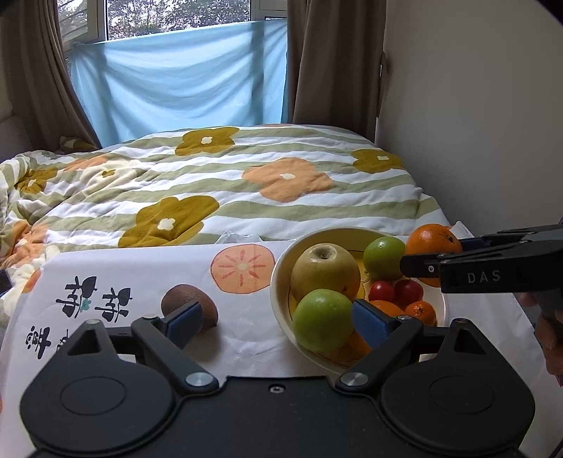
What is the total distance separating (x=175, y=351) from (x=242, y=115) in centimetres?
156.2

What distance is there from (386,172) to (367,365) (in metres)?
0.919

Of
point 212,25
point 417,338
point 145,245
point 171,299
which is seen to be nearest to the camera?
point 417,338

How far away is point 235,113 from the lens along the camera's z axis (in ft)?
4.582

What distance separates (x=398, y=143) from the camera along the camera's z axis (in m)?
1.144

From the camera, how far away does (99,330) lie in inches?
3.15

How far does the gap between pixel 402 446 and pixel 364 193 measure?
811 millimetres

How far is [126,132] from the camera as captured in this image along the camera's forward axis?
51.66 inches

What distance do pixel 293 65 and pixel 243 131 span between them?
514 mm

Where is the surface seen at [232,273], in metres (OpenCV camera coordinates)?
(-0.054, 0.035, 0.316)

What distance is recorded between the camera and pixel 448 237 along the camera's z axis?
0.601 ft

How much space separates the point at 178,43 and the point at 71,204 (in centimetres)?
101.6

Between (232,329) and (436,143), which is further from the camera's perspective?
(436,143)

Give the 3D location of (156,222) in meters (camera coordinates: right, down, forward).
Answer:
(-0.337, -0.060, 0.677)

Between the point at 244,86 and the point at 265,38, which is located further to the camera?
the point at 244,86

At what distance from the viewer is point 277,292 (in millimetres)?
255

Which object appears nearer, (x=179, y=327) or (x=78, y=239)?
(x=179, y=327)

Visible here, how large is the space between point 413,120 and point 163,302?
1215mm

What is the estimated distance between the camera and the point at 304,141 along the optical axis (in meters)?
1.043

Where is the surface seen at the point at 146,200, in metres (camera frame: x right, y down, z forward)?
(-0.422, -0.140, 0.765)

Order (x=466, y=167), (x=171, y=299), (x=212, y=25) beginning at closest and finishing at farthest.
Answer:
(x=171, y=299) < (x=466, y=167) < (x=212, y=25)

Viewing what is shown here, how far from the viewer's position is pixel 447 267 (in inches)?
5.19

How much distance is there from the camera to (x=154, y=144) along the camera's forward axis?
105.1cm
